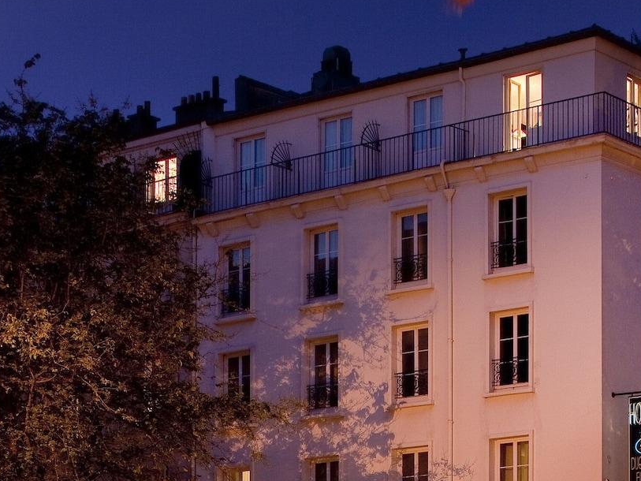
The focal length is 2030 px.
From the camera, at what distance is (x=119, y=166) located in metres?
40.9

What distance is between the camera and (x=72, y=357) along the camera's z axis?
3871 centimetres

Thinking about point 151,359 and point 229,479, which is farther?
point 229,479

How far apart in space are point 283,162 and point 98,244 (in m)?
13.1

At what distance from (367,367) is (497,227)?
16.3ft

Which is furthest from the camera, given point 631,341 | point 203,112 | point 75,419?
point 203,112

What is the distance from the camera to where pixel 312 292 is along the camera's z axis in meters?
52.3

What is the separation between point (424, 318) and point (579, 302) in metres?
4.42

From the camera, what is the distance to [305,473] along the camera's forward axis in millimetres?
51405

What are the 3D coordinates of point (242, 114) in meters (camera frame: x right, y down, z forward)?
(-2.10, -3.38, 54.51)

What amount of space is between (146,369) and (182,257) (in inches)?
560

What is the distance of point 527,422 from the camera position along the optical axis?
47.3m

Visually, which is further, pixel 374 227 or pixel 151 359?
pixel 374 227

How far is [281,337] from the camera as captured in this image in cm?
5261

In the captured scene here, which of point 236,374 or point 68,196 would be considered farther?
point 236,374

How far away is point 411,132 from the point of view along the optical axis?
50.8 m

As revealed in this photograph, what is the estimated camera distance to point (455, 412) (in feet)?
159

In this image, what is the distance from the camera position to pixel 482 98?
49538 mm

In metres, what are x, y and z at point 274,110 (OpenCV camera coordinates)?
(-1.21, -3.44, 53.71)

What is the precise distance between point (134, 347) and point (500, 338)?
455 inches

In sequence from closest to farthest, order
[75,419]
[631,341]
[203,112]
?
[75,419]
[631,341]
[203,112]

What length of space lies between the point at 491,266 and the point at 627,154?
4.21 m

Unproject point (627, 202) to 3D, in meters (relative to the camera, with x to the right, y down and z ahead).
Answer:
(7.25, -0.90, 48.03)
